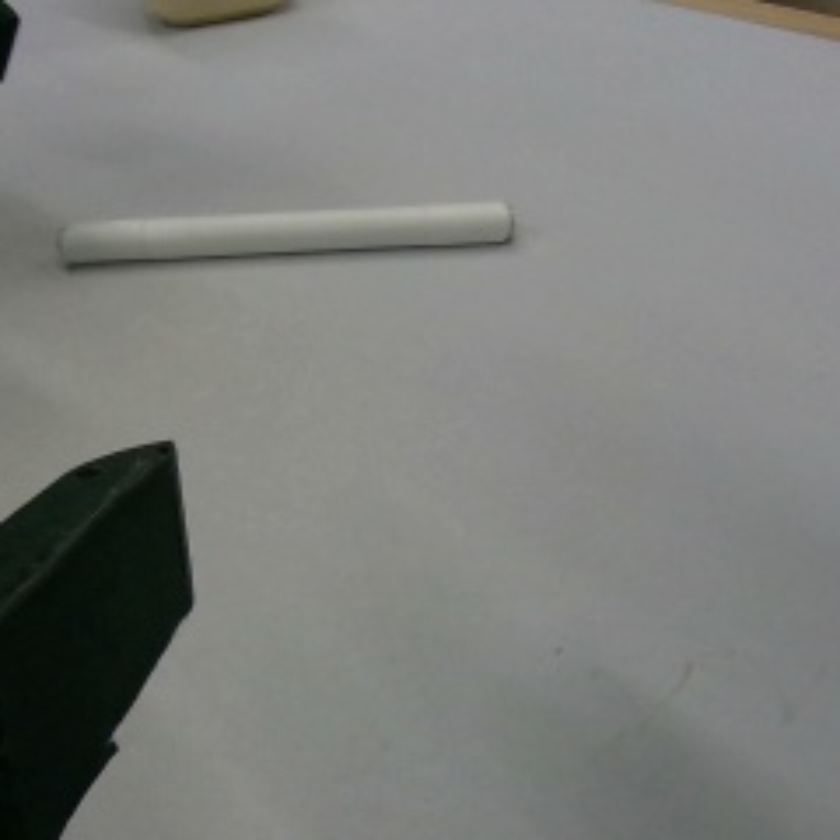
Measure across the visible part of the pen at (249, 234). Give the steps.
True span ≈ 14.5 cm
Endpoints: (60, 245), (511, 221)
Span in pixels = √((511 − 60)² + (245 − 221)²) = 452 px
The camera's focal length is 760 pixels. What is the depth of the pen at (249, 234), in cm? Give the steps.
Depth = focal length × true span ÷ span in pixels = 760 × 14.5 ÷ 452 = 24.4 cm
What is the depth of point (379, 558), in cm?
16.2
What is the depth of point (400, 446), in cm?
18.4
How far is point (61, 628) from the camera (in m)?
0.065
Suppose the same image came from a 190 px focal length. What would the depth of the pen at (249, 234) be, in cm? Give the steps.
Depth = focal length × true span ÷ span in pixels = 190 × 14.5 ÷ 452 = 6.1 cm
